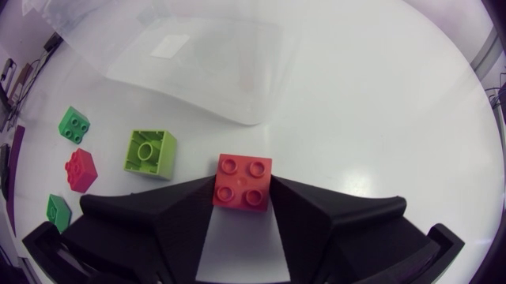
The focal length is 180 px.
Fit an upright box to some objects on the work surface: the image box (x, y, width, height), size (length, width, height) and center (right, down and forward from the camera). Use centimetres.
green toy brick: [124, 130, 52, 50]; [3.7, 3.2, 2.3]; [-7.3, 1.0, 11.7] cm

